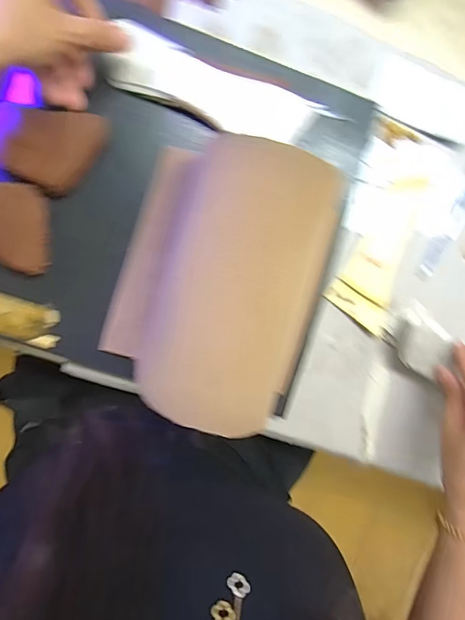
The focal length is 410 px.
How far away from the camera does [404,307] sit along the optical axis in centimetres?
40.5

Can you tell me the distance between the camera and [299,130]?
1.196 ft

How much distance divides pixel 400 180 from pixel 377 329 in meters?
0.148

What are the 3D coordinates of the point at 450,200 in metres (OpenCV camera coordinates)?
(0.215, -0.108, 0.401)

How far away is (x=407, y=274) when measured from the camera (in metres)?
0.411

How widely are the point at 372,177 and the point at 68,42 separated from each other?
0.271 m

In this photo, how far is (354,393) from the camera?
42.5 centimetres

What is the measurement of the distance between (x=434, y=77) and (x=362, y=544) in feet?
4.216

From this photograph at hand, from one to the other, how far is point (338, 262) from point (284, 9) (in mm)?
235

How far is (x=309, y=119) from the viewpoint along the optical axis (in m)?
0.362

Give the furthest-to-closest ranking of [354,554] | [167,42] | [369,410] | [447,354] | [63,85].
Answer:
[354,554] > [369,410] > [447,354] > [167,42] > [63,85]

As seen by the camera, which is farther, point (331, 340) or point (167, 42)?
point (331, 340)

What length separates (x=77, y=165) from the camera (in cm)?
34.0

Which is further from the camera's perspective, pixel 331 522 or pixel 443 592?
pixel 331 522

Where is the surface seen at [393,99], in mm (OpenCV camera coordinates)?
(151, -197, 381)

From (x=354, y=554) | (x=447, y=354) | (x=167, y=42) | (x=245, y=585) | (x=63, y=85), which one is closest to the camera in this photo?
(x=245, y=585)

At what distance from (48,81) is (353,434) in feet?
1.360

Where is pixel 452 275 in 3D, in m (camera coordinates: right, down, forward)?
(0.223, -0.035, 0.411)

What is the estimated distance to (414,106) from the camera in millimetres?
383

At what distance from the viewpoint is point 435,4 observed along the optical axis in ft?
1.208

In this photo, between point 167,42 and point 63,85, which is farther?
point 167,42

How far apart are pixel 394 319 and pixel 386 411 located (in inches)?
3.96

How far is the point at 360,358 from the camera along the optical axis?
1.382 feet
